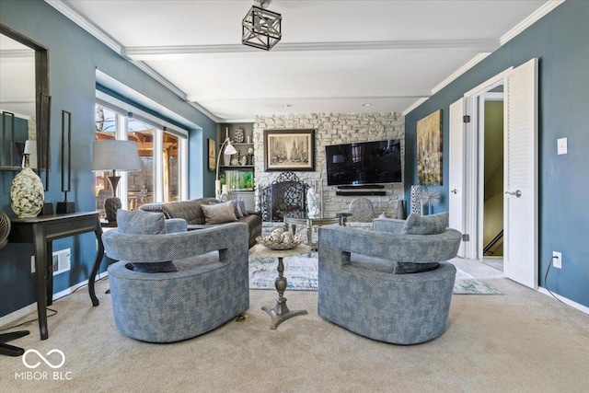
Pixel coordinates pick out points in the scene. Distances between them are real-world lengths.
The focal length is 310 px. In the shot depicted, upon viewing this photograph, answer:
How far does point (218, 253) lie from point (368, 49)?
2650mm

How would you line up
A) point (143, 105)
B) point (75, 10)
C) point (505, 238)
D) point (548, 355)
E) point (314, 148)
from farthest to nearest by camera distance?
point (314, 148)
point (143, 105)
point (505, 238)
point (75, 10)
point (548, 355)

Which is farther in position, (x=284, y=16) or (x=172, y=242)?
(x=284, y=16)

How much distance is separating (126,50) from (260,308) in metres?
3.14

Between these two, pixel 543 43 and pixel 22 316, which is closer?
pixel 22 316

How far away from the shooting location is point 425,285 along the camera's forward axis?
179 cm

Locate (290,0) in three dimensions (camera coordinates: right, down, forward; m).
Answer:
(-0.03, -1.61, 2.54)

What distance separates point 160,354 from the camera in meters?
1.75

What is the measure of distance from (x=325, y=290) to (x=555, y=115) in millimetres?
2460

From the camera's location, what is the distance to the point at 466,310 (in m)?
2.39

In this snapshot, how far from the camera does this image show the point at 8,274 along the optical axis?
7.28ft

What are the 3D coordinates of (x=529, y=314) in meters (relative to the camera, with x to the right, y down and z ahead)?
(1.76, 0.88, 2.33)

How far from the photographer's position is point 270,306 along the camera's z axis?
2.44m

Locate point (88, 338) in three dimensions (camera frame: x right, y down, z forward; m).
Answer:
(-1.29, 0.89, 1.94)

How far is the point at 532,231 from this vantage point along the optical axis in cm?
284

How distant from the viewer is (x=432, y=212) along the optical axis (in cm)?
508

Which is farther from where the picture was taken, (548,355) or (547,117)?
(547,117)

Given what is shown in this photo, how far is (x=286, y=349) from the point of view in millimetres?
1813

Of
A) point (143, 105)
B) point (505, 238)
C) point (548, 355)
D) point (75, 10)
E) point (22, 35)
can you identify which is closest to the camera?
point (548, 355)

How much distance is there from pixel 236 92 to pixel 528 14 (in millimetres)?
3891

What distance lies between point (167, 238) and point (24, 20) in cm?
205

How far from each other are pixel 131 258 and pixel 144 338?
49 centimetres

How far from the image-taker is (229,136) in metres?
7.39
